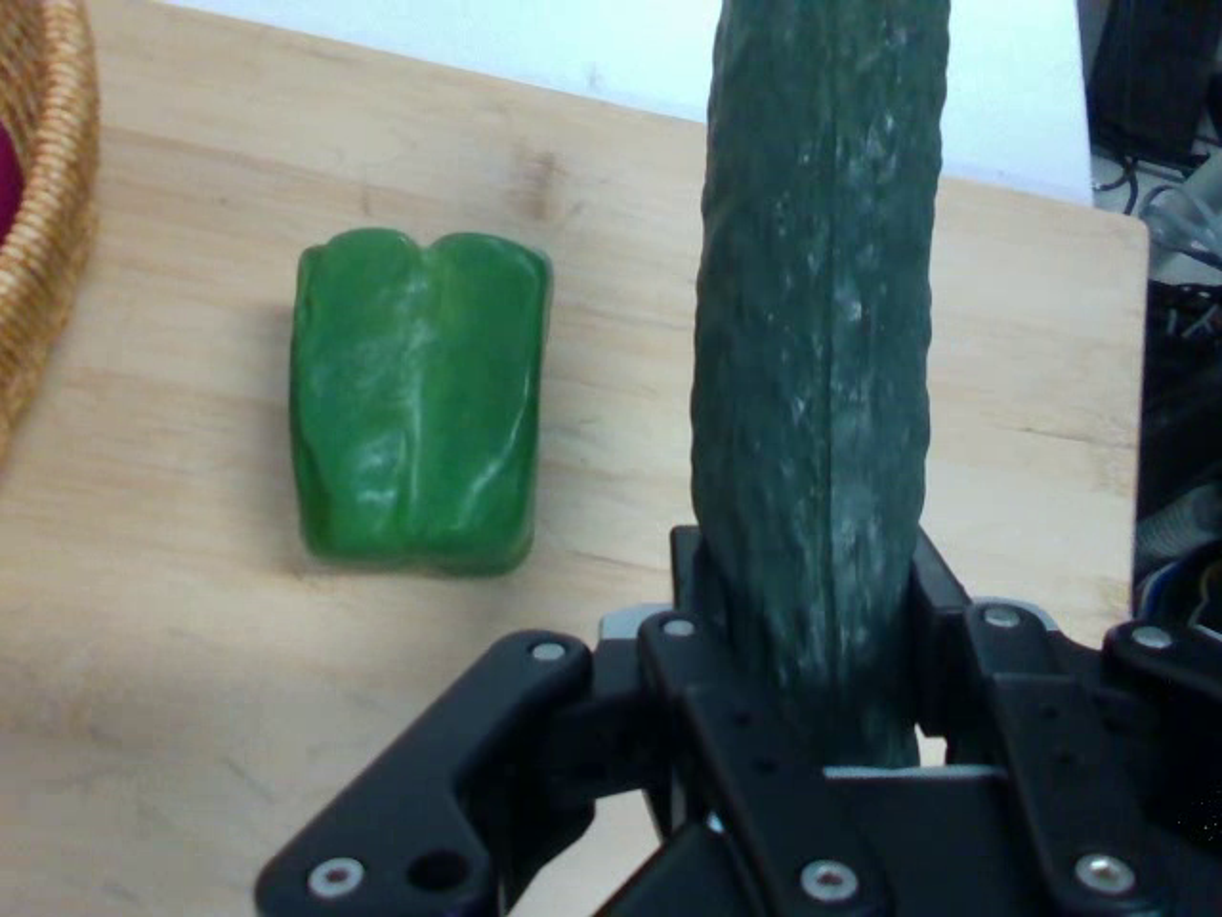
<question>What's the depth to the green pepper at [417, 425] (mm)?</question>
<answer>That's 264 mm.</answer>
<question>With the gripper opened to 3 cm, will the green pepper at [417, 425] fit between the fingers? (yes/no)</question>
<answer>no</answer>
